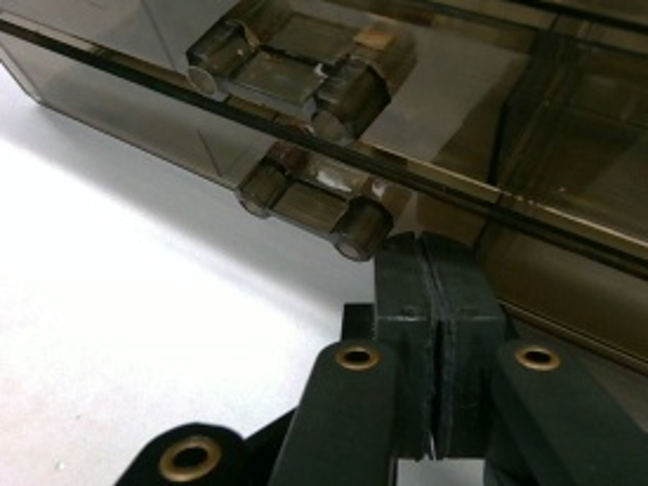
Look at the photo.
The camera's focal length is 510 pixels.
What distance is the spot at (41, 461) from the camera at, in centimeters?

11.2

So how far away from us is the spot at (175, 357) in this picture, in centimeters?

11.9

Measure how far the spot at (50, 322) and the spot at (175, 357) are from each other. Measure in centimeters.

3.5

How much distance separates the camera from the spot at (159, 239), in centimeters?

13.9

Give an estimate of the distance between the latch near (316, 201) and the box near (606, 138). Measure in centimeters.

5.2

